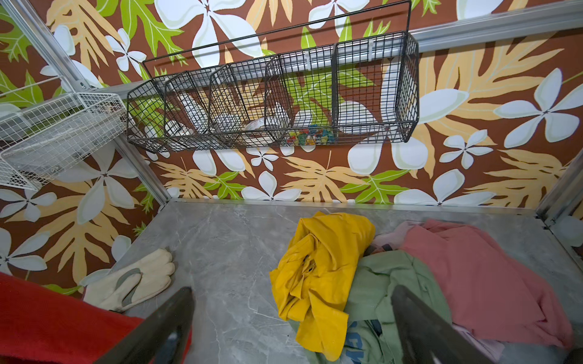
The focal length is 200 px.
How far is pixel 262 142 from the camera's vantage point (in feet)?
1.354

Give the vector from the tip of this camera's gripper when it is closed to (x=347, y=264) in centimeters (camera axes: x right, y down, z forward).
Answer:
(10.5, 9.2, 28.0)

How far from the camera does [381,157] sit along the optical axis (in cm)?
52.5

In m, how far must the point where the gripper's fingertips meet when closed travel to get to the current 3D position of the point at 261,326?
0.414

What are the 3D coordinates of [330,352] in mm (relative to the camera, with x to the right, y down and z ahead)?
(57, 234, 299)

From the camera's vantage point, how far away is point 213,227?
659mm

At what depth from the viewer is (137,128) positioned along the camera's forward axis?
0.657m

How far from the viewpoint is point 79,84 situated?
0.576 metres

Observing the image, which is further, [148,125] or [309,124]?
[148,125]

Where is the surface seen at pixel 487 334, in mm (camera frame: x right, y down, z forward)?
(311, 227, 323)

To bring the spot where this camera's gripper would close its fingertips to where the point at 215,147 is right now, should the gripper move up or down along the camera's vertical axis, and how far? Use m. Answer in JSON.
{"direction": "up", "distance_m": 0.118}

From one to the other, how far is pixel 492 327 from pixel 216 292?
0.534 m

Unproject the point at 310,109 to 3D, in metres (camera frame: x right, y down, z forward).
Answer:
(0.046, -0.161, 0.487)

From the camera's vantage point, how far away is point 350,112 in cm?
46.9

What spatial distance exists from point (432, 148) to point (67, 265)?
1.008m

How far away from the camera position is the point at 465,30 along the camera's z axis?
32.6 cm

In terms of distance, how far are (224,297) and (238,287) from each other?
0.119 feet

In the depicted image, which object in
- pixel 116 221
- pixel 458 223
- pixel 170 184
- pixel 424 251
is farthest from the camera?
pixel 170 184

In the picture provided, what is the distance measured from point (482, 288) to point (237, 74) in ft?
1.929

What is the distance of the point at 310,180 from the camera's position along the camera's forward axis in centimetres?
63.1

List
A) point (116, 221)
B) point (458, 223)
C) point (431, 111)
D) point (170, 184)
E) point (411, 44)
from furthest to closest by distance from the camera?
point (170, 184), point (116, 221), point (458, 223), point (431, 111), point (411, 44)

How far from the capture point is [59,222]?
1.834ft

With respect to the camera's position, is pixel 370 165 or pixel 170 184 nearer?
pixel 370 165

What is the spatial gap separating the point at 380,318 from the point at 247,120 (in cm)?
49.3

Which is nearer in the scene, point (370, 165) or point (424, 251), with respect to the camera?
point (424, 251)

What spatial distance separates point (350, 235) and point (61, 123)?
752 millimetres

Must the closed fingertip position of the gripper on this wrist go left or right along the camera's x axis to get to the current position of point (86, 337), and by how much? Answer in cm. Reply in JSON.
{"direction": "left", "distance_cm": 26.4}
